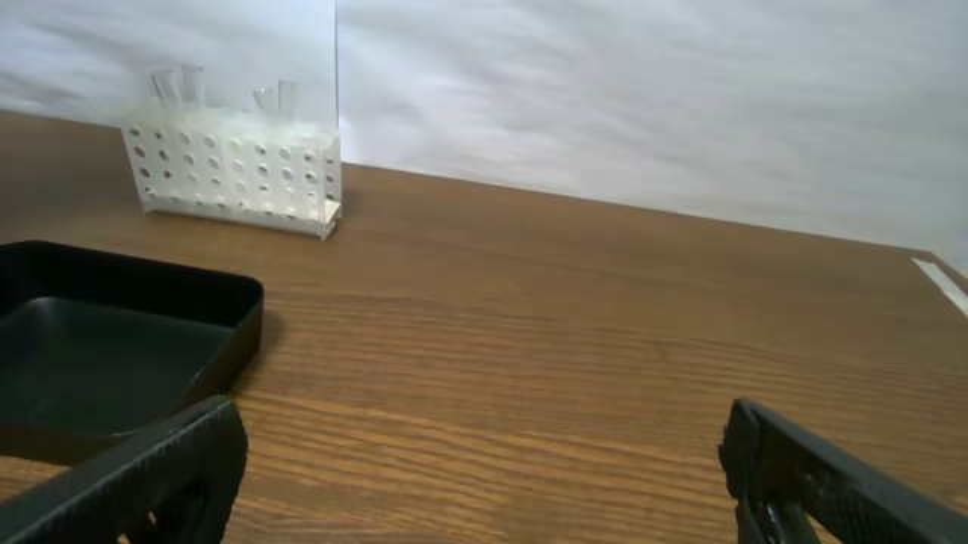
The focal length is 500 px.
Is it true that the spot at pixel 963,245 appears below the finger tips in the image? no
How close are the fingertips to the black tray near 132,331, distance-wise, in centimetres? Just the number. 33.4
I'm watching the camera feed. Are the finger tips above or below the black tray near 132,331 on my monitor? below
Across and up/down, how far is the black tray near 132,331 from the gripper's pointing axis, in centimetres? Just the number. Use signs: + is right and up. (-24.1, -11.7)
